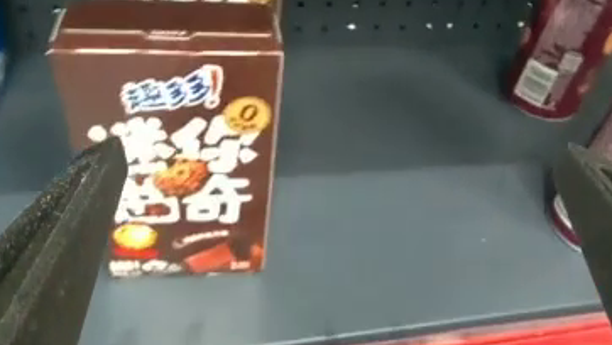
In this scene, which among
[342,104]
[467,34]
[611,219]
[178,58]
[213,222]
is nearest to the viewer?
[611,219]

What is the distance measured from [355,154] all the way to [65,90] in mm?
230

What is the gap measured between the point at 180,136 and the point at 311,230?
0.442 ft

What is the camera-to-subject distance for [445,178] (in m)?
0.400

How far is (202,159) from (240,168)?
0.062 ft

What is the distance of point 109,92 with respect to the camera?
222 mm

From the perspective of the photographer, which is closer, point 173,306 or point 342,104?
point 173,306

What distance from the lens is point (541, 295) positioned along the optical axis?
1.107 ft

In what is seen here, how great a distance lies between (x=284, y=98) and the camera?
0.445 metres

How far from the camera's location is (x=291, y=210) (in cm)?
36.2

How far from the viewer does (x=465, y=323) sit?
31.7 cm

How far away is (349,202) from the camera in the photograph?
0.372 metres

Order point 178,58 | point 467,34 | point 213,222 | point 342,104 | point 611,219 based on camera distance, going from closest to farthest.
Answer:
point 611,219 → point 178,58 → point 213,222 → point 342,104 → point 467,34

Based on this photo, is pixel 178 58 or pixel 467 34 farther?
pixel 467 34

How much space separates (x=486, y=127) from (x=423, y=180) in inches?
3.54

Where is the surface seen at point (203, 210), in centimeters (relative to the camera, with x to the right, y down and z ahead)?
(-5.2, 1.9, 27.8)

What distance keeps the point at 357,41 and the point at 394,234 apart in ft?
0.735

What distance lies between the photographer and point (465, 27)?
52.8 centimetres

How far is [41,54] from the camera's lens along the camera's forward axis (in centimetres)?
44.5

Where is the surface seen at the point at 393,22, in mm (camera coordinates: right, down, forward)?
(79, -136, 509)

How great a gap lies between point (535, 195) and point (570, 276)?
7.0 cm

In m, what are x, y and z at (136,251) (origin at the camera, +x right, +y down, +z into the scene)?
(-0.091, 0.042, 0.293)

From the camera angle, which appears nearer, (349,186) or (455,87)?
(349,186)
